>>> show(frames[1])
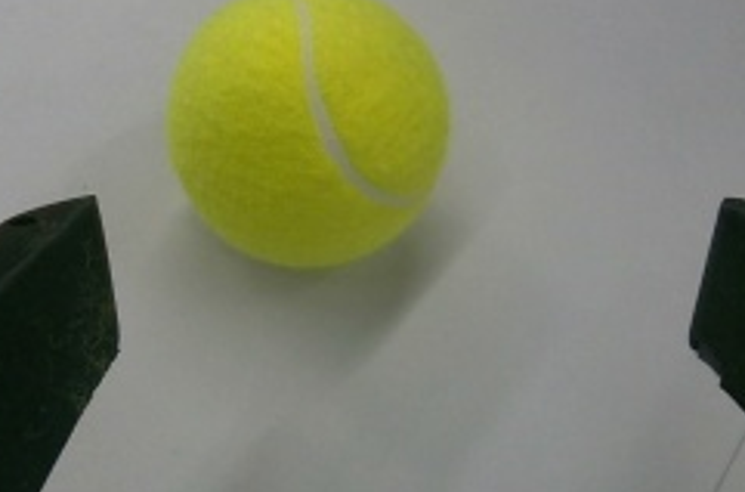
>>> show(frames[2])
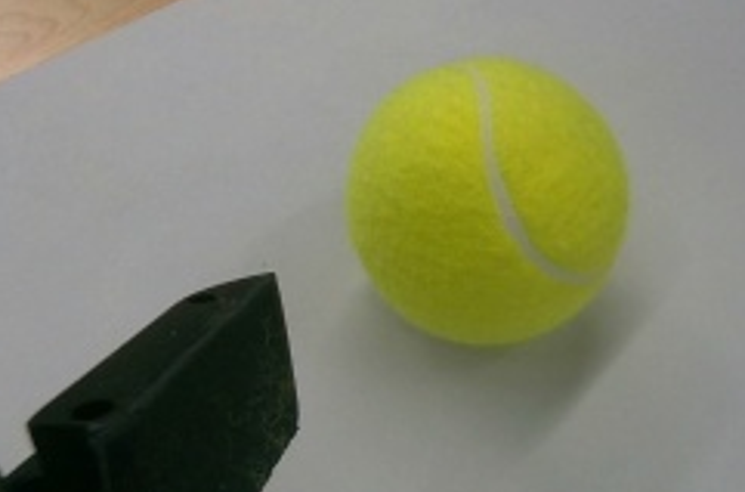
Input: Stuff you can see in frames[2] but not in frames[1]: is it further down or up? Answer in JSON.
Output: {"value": "up"}
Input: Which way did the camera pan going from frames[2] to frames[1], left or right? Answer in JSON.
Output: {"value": "right"}
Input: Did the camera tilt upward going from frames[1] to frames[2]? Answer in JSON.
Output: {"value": "yes"}
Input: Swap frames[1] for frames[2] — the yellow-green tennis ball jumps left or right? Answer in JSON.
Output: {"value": "right"}
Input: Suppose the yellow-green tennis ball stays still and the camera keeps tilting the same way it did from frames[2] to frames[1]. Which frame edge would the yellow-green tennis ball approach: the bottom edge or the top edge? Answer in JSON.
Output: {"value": "the top edge"}
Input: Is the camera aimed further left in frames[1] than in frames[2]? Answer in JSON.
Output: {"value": "no"}
